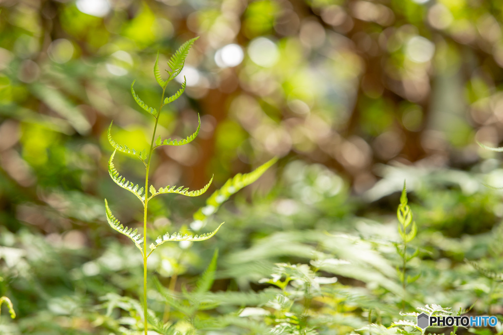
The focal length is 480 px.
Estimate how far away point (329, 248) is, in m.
0.973
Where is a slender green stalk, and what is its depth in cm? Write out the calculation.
Location: (406, 238)
Edge pixels: (404, 182), (404, 310)
Size in the image = 310 - 182 = 128 px
Physical size ≈ 20.0 cm
Depth = focal length * physical size / size in the image = 480 * 20.0 / 128 = 75.0 cm
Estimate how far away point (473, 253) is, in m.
1.076
